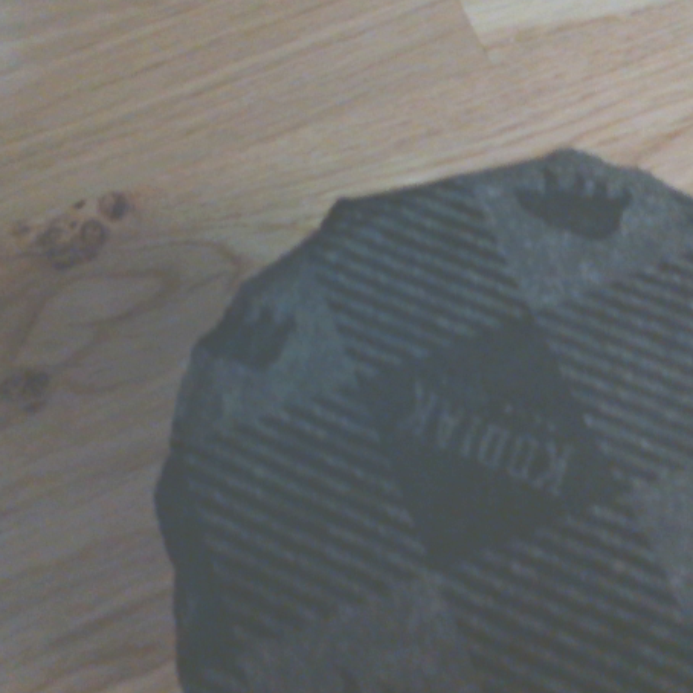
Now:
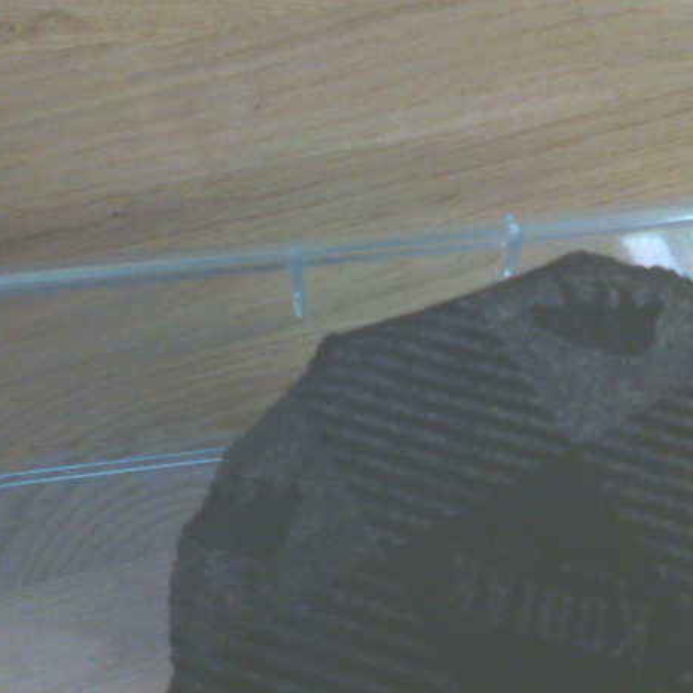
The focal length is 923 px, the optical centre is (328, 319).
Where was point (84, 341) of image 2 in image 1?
out of view
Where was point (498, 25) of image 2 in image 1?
out of view
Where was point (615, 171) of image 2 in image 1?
out of view
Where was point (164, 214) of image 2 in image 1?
out of view
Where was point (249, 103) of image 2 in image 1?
out of view
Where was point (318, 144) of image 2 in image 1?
out of view
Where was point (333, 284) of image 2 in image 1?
out of view
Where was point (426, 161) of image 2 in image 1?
out of view
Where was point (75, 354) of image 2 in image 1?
out of view
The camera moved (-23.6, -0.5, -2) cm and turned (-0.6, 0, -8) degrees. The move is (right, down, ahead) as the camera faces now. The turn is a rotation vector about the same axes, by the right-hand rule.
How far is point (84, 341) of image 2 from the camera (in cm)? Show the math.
Same point in image 1: out of view, so can't triangulate
Estimated depth ~ 23.4 cm
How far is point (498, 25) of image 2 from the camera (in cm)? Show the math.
Same point in image 1: out of view, so can't triangulate
Estimated depth ~ 27.7 cm
